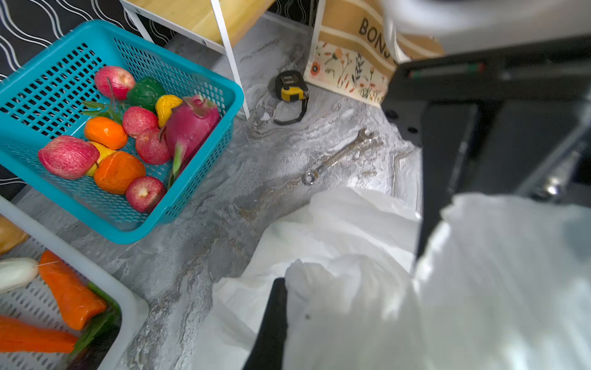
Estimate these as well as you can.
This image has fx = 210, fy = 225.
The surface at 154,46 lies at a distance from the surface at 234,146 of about 0.209 m.
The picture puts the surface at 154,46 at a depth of 0.362 m.
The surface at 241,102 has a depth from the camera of 0.322 m.
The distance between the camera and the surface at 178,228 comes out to 0.353 m.
